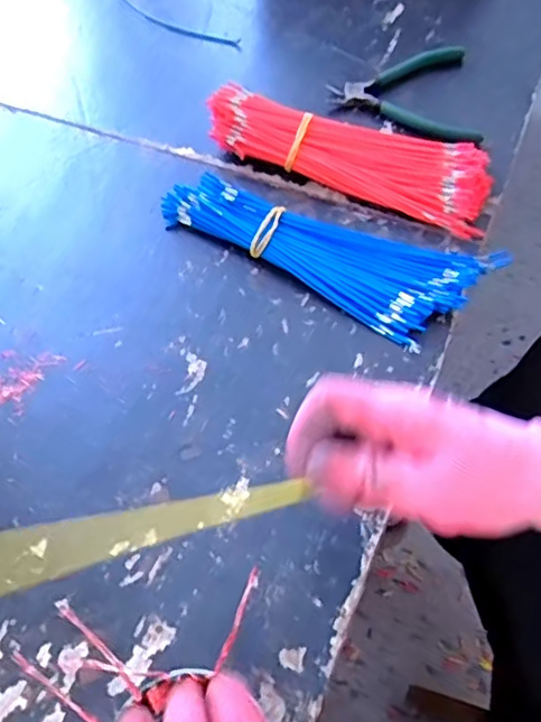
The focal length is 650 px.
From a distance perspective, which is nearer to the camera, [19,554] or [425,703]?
[19,554]

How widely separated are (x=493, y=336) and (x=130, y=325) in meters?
0.804

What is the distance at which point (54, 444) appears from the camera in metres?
0.449

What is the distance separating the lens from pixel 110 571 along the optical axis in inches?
15.77

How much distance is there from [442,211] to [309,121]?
139 mm

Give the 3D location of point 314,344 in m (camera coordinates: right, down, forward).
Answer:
(0.032, -0.013, 0.482)

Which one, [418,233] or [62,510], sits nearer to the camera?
[62,510]

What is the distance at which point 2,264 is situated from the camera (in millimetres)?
530

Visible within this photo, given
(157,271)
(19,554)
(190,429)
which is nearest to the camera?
(19,554)

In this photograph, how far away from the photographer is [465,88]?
0.628 m

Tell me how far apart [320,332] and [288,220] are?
10.4cm

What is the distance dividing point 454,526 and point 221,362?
0.233 metres

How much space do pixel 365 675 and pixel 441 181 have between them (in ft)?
2.158

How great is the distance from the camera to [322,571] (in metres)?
0.394

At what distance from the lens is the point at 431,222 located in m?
0.532

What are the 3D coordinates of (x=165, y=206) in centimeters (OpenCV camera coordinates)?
(-8.9, -13.1, 54.2)

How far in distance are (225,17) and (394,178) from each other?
0.324 m

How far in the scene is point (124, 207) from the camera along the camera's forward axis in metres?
0.555

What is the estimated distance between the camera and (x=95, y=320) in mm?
498

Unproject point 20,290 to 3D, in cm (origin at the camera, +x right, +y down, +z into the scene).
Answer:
(-20.1, -5.7, 51.6)

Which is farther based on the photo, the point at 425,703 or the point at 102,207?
the point at 425,703

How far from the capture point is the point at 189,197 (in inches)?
21.24

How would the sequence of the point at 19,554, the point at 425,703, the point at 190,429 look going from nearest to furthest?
the point at 19,554
the point at 190,429
the point at 425,703
